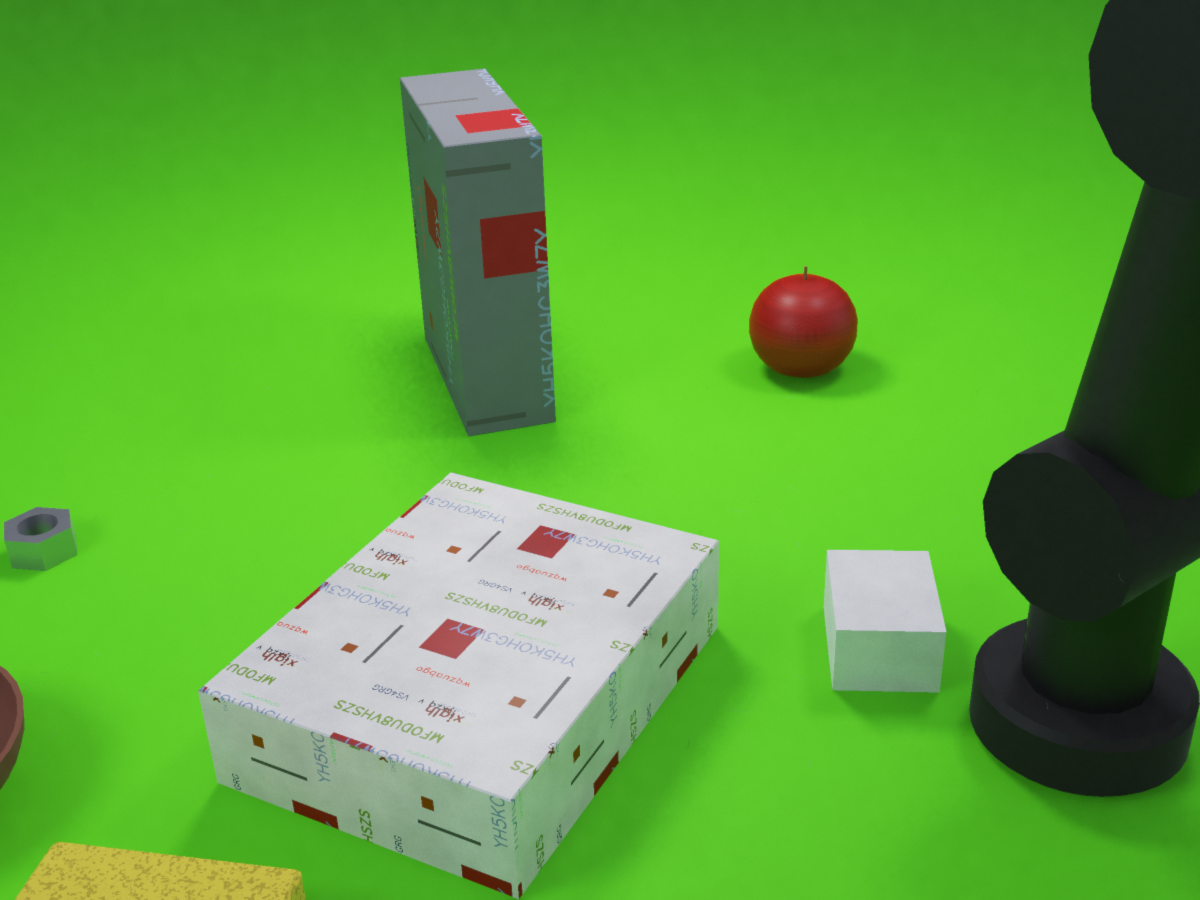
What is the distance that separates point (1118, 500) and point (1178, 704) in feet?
0.463

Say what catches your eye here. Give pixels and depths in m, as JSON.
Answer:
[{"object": "box", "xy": [467, 677], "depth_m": 0.689}, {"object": "block", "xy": [883, 621], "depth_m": 0.751}]

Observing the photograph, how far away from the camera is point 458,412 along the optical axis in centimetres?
103.8

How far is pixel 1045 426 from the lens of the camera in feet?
3.287

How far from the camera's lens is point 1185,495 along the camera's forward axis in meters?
0.631

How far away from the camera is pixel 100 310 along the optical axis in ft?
3.999

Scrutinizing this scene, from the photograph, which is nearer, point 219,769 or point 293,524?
point 219,769

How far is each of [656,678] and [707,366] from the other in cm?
39.9

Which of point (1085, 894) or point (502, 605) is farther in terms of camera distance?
point (502, 605)

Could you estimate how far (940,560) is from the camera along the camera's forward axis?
86.6 cm

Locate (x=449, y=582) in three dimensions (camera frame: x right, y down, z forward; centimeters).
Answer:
(-7.8, 6.9, 75.7)

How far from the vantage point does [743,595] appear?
0.841m

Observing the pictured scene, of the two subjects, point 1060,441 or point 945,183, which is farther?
point 945,183

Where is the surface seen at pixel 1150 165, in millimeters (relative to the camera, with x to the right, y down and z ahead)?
(188, -97, 499)

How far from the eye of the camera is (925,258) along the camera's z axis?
1.264 metres

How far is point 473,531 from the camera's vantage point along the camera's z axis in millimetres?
799

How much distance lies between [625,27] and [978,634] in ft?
4.544

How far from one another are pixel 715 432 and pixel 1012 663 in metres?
0.332
